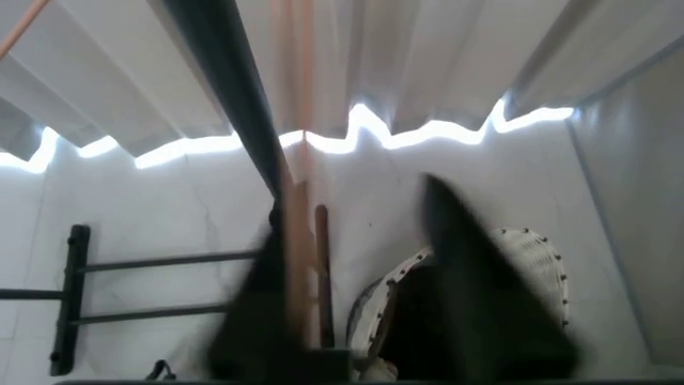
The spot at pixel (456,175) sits 108.7 centimeters from the camera.
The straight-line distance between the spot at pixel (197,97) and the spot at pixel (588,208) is 119.9 centimeters.
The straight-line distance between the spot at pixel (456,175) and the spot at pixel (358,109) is 37.3 centimeters.
